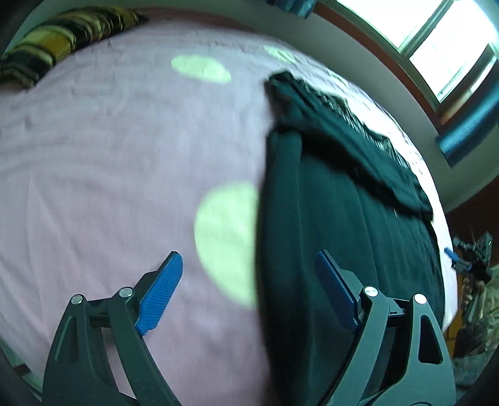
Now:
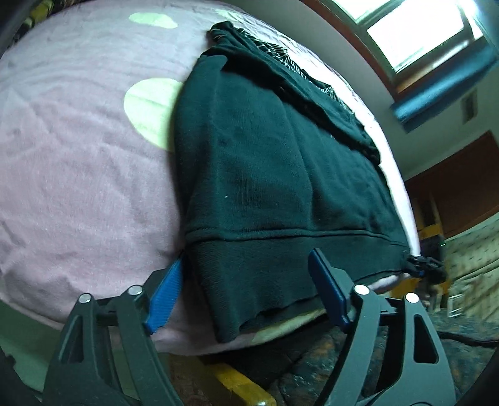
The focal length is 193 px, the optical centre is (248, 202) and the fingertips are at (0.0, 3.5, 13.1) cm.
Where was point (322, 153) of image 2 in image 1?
[390, 246]
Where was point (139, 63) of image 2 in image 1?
[199, 158]
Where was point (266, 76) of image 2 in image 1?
[340, 155]
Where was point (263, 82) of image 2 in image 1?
[337, 162]
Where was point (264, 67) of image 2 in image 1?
[340, 147]
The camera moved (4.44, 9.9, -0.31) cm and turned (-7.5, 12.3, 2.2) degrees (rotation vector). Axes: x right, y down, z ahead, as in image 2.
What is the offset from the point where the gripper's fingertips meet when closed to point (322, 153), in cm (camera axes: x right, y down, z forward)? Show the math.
Match in image 1: (390, 246)
Lens distortion: too large to triangulate
Depth by eye ≈ 26.4 cm
Right of the camera ≈ 11.0 cm
Down from the camera ≈ -7.2 cm
Offset = (right, down, depth) - fingertips = (11.0, -7.2, 26.4) - (0.0, 3.5, 13.1) = (11.0, -10.7, 13.3) cm
If I closed now, would that point be between the fingertips? no
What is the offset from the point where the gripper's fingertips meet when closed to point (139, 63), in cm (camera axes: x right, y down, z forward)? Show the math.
Match in image 1: (199, 158)
Lens distortion: too large to triangulate
Depth by eye ≈ 14.7 cm
Right of the camera ≈ -12.2 cm
Down from the camera ≈ -15.5 cm
Offset = (right, down, depth) - fingertips = (-12.2, -15.5, 14.7) - (0.0, 3.5, 13.1) = (-12.2, -19.0, 1.6) cm
If I closed now, would that point be between the fingertips? no
